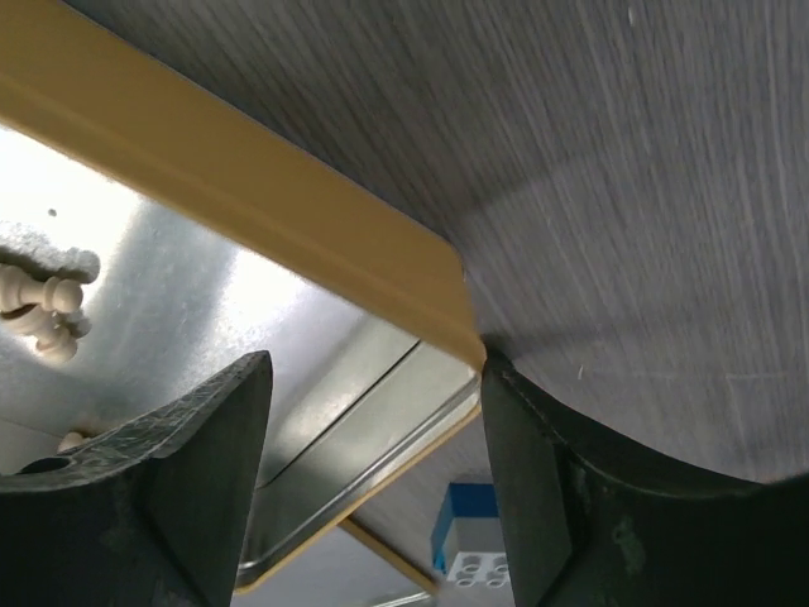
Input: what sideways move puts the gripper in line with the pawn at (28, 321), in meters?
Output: Close to 0.122 m to the left.
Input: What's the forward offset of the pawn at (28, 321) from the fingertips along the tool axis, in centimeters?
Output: Approx. 3.5 cm.
